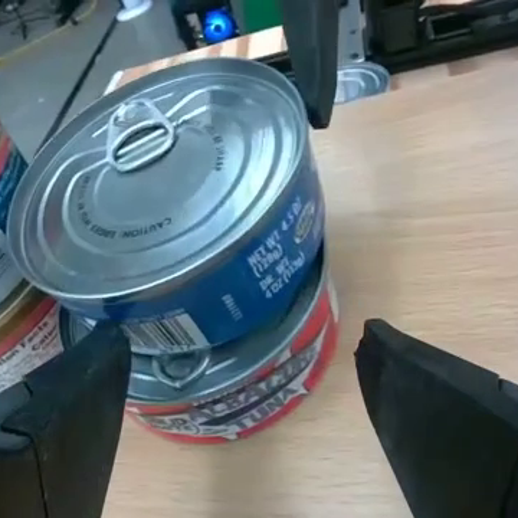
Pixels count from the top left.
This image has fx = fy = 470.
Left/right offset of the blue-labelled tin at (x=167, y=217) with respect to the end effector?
To line the gripper up with the blue-labelled tin at (x=167, y=217), it needs to move 1.6 cm to the left.
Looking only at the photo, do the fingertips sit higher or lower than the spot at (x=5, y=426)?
In the photo, the fingertips appear higher than the spot at (x=5, y=426).
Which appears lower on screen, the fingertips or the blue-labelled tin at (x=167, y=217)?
In the photo, the fingertips appear lower than the blue-labelled tin at (x=167, y=217).
